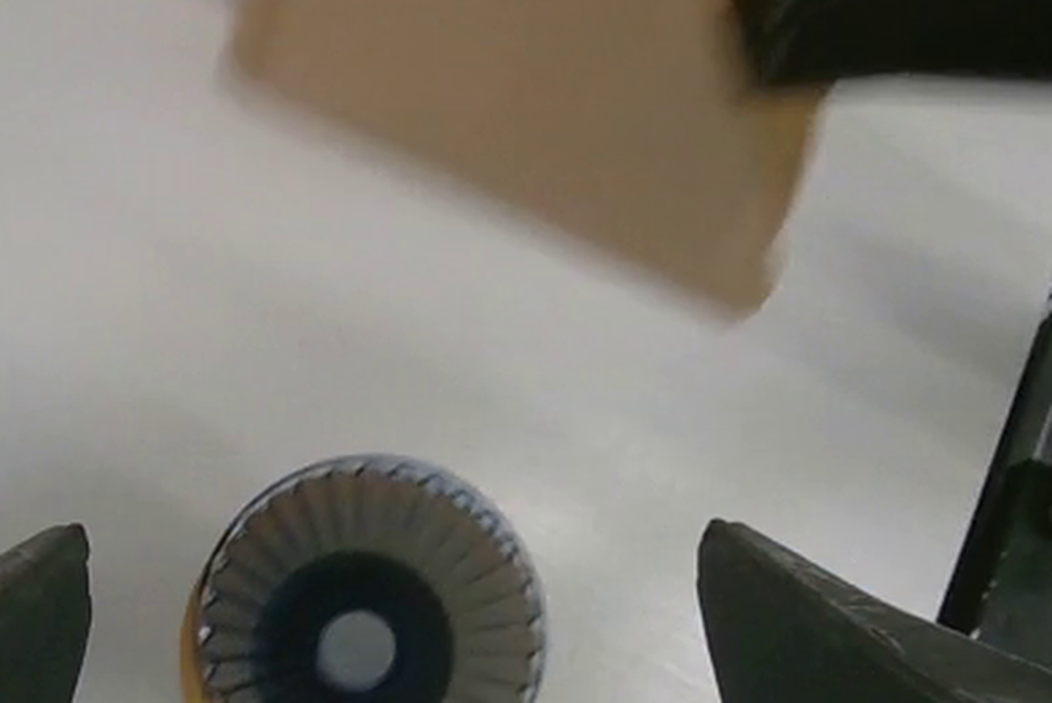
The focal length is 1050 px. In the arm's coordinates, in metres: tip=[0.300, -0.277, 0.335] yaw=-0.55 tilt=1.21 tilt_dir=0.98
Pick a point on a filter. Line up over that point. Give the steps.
Filter: pixel (361, 647)
Where the gripper would land: (343, 681)
Gap right in the picture: about 0.006 m
Gap up in the picture: about 0.011 m
Picture right, in the arm's axes = (cos(yaw), sin(yaw)) = (cos(-0.55), sin(-0.55)) = (0.853, -0.523)
Picture up, in the arm's axes = (-sin(yaw), cos(yaw)) = (0.523, 0.853)
Move = gap right * picture right + gap up * picture up = 0.006 * (0.853, -0.523) + 0.011 * (0.523, 0.853) = (0.011, 0.006) m
New position = tip + move = (0.300, -0.277) + (0.011, 0.006) = (0.311, -0.271) m
Distance to move = sqrt(0.011^2 + 0.006^2) = 0.013 m
Lined up already (within 0.02 m)? 0.013 < 0.02, so yes
